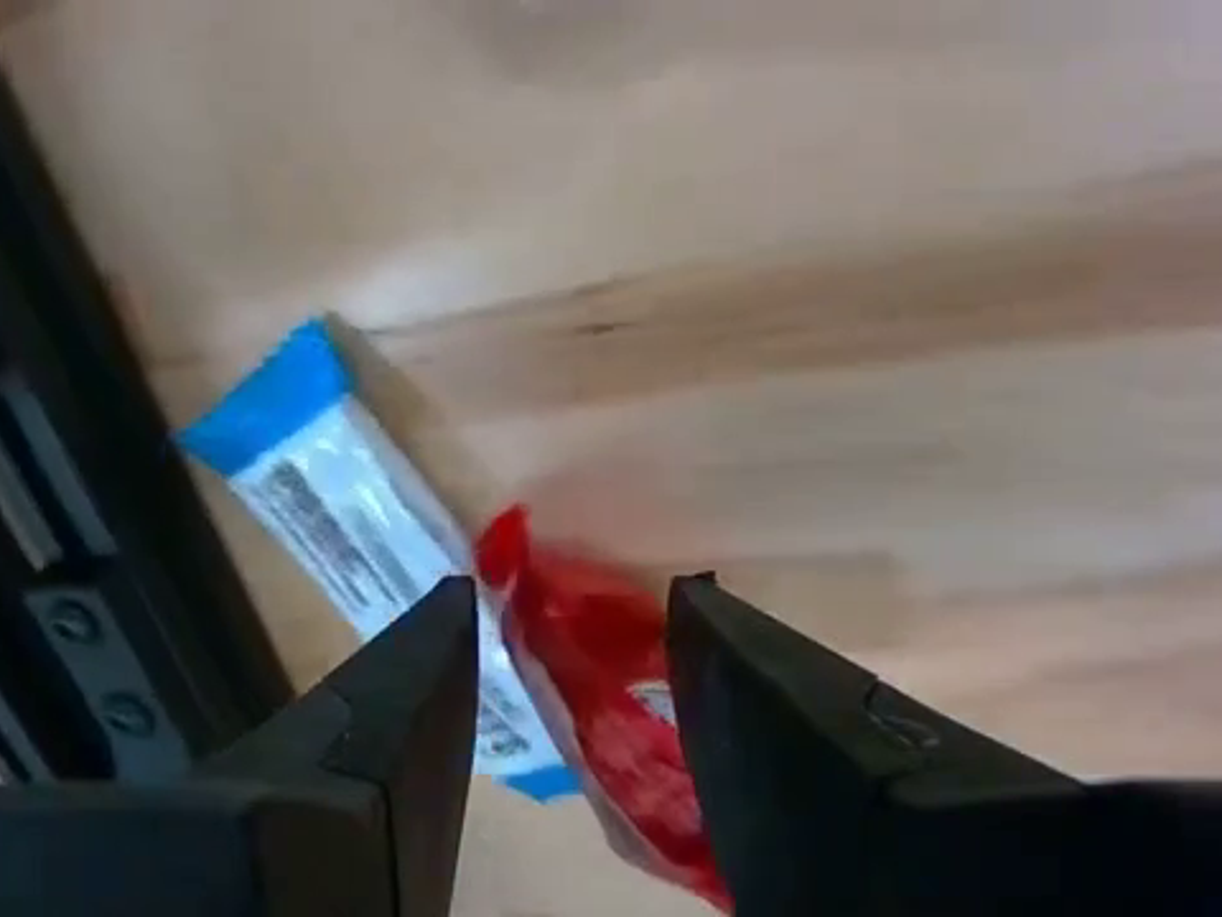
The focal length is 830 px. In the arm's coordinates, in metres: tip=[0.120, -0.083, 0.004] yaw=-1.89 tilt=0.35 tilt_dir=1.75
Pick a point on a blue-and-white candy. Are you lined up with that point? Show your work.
Blue-and-white candy: at (337, 520)
Going straight down, the gripper lands at: (610, 514)
Error right in the picture: about -0.045 m
Error up in the picture: about -0.005 m
Picture right, in the arm's axes = (cos(yaw), sin(yaw)) = (cos(-1.89), sin(-1.89)) = (-0.314, -0.949)
Picture up, in the arm's axes = (-sin(yaw), cos(yaw)) = (0.949, -0.314)
Move = error right * picture right + error up * picture up = -0.045 * (-0.314, -0.949) + (-0.005) * (0.949, -0.314) = (0.009, 0.044) m
Goal = tip + move = (0.120, -0.083) + (0.009, 0.044) = (0.129, -0.039) m
Distance to move = sqrt(0.009^2 + 0.044^2) = 0.045 m
Lined up (within 0.02 m)? 0.045 >= 0.02, so no
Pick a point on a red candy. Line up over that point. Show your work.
Red candy: at (596, 701)
Going straight down, the gripper lands at: (610, 514)
Error right in the picture: about 0.003 m
Error up in the picture: about -0.020 m
Picture right, in the arm's axes = (cos(yaw), sin(yaw)) = (cos(-1.89), sin(-1.89)) = (-0.314, -0.949)
Picture up, in the arm's axes = (-sin(yaw), cos(yaw)) = (0.949, -0.314)
Move = error right * picture right + error up * picture up = 0.003 * (-0.314, -0.949) + (-0.020) * (0.949, -0.314) = (-0.020, 0.003) m
Goal = tip + move = (0.120, -0.083) + (-0.020, 0.003) = (0.100, -0.080) m
Distance to move = sqrt((-0.020)^2 + 0.003^2) = 0.02022 m
Lined up to begin with (within 0.02 m)? 0.02022 >= 0.02, so no
